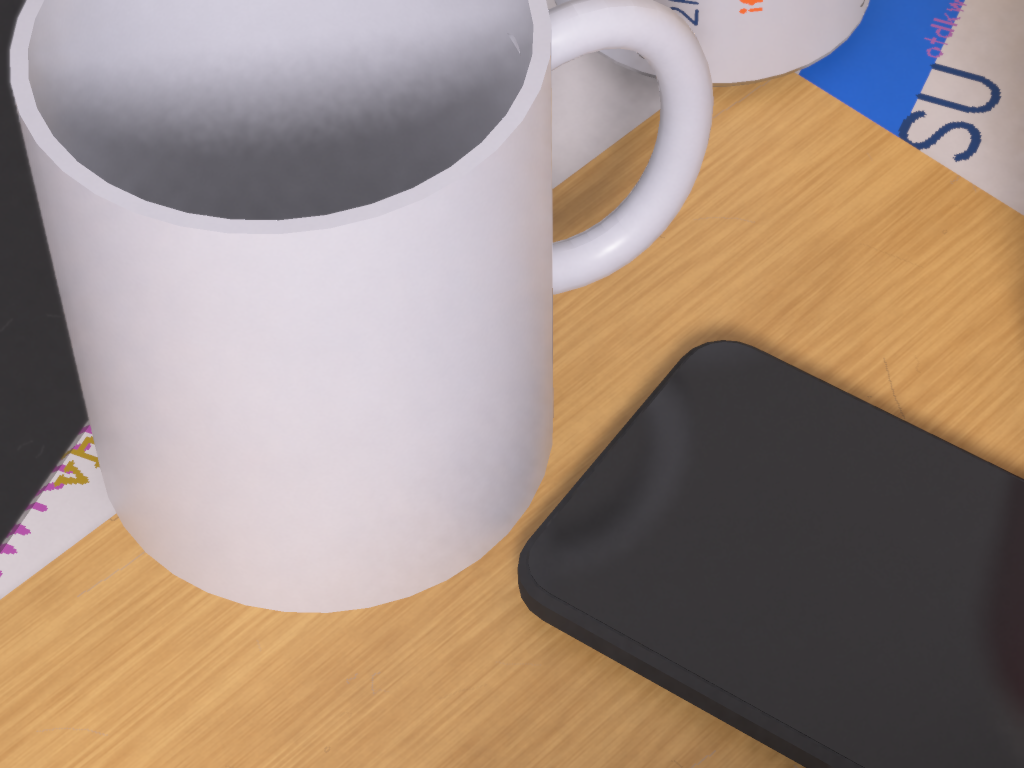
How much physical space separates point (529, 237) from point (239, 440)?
0.200 ft

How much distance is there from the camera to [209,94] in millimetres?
478

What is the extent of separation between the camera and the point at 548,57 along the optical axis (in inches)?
16.26

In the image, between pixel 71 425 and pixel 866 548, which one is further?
pixel 71 425

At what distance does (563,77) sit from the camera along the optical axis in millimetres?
561

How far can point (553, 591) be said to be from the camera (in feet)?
1.510

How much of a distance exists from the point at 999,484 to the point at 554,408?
3.50 inches

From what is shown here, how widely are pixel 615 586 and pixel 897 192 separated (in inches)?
4.95

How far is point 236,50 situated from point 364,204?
0.049 metres

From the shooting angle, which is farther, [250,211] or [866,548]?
[250,211]

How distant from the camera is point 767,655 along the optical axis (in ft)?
1.478

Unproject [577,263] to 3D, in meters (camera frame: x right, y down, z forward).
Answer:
(0.013, -0.023, 0.486)

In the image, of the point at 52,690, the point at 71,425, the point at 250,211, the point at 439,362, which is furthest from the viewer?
the point at 71,425

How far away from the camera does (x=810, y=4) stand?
540 mm

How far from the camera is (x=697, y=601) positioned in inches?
18.04

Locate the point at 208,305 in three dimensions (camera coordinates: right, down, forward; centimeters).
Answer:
(-4.9, -1.3, 40.3)

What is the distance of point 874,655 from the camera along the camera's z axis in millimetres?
450
